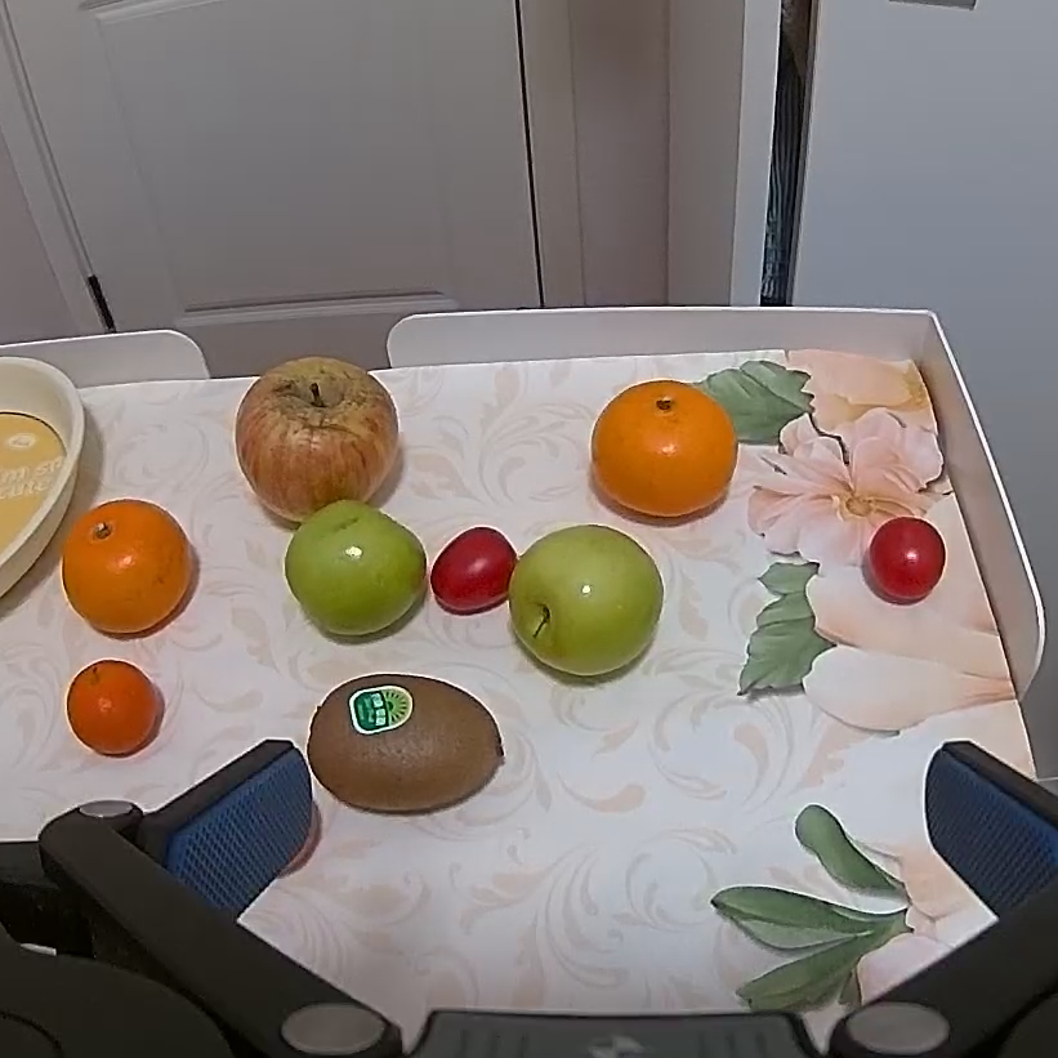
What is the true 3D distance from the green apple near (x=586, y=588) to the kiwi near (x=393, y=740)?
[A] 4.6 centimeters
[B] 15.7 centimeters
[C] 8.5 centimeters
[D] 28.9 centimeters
[C] 8.5 centimeters

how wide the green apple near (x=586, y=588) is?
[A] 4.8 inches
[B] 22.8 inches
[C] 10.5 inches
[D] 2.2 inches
[D] 2.2 inches

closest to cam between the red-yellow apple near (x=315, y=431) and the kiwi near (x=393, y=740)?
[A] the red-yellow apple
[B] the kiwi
[B] the kiwi

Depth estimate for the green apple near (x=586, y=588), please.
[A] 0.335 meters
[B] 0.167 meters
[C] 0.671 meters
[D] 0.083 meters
[A] 0.335 meters

